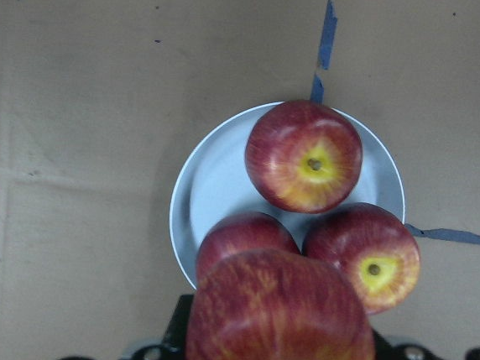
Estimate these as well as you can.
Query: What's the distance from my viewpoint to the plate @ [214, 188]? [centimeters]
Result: 30.7 cm
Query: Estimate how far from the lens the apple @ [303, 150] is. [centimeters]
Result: 23.7 cm
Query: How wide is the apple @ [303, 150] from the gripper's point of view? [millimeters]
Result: 74 mm
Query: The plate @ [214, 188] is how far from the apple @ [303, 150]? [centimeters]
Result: 9.4 cm
